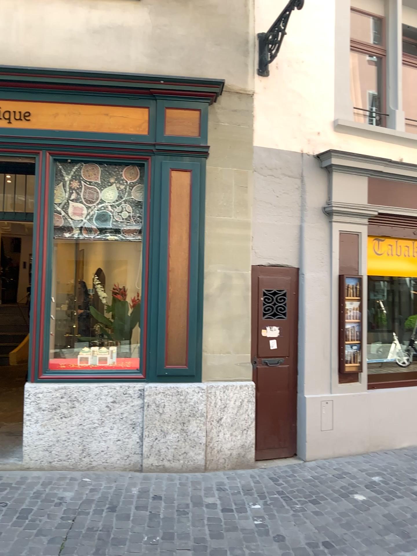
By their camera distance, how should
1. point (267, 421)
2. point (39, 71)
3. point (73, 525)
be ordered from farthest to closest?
point (267, 421) > point (39, 71) > point (73, 525)

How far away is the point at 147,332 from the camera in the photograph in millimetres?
4281

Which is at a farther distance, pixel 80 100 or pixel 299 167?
pixel 299 167

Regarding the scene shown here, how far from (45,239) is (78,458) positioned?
199cm

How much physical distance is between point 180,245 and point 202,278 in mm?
368

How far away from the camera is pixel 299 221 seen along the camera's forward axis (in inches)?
187

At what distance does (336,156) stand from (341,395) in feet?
8.10

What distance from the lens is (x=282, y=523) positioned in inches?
130

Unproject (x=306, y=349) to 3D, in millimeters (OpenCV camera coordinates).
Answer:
(969, 733, 4637)

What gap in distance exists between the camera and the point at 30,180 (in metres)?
4.32

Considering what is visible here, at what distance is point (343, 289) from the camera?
4.84 m

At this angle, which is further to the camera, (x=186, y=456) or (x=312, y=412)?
(x=312, y=412)

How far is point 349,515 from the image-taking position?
3.47 metres

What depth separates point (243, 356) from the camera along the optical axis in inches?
173

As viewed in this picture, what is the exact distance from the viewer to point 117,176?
175 inches

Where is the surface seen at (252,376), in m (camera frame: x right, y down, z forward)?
(0.41, 0.96, 4.46)

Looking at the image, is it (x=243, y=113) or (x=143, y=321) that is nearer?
(x=143, y=321)

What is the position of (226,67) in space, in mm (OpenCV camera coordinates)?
(161, -2039, 4523)

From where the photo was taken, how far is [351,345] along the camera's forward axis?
485cm

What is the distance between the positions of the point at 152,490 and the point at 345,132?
12.9 ft

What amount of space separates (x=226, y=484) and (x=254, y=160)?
9.84 feet

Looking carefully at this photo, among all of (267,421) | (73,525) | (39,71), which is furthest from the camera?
(267,421)

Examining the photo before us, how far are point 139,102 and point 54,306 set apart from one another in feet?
6.92
